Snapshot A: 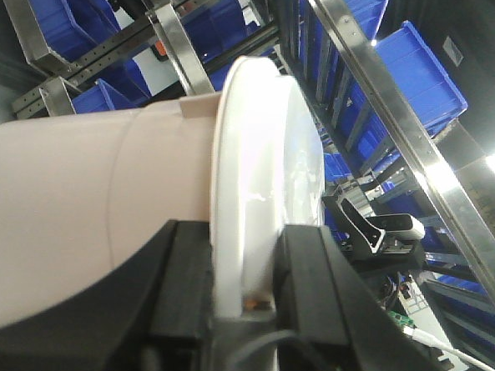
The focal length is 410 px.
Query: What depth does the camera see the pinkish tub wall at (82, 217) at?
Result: Roughly 131 millimetres
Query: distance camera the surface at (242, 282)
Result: Roughly 100 millimetres
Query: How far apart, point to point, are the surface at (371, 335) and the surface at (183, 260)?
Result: Roughly 41 millimetres
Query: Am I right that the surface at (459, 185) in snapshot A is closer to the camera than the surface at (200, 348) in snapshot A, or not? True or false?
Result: False
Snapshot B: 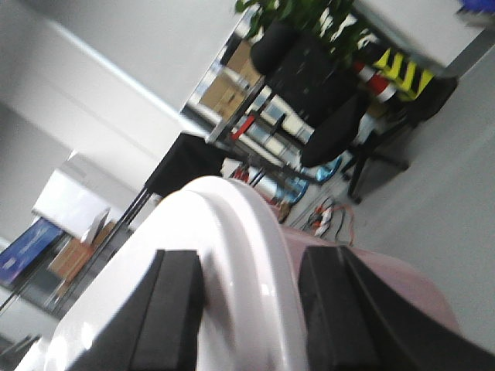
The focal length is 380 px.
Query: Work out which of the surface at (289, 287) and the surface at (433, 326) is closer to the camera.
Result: The surface at (433, 326)
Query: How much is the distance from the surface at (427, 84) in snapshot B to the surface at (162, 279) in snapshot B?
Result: Roughly 3042 millimetres
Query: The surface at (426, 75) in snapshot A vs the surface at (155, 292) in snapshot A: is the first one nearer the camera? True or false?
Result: False
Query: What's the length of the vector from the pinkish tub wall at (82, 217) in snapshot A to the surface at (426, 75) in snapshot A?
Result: Roughly 1272 millimetres
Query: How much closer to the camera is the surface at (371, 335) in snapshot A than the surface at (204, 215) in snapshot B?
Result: 82 millimetres
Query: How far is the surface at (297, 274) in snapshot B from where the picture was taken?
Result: Roughly 127 millimetres
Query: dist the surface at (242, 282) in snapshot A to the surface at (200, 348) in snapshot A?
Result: Roughly 28 millimetres
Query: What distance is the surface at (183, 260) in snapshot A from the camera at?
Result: Roughly 92 millimetres
